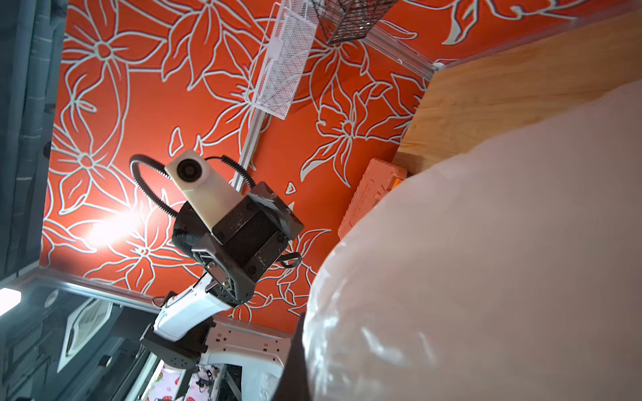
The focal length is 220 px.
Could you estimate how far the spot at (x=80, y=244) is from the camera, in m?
0.707 meters
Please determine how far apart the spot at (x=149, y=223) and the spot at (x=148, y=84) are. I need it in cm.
38.7 centimeters
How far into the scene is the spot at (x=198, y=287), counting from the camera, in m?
0.380 meters
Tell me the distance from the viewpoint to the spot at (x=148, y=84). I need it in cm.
61.2 centimeters
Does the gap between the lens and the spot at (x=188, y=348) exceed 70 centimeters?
no
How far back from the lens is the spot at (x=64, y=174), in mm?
645 millimeters
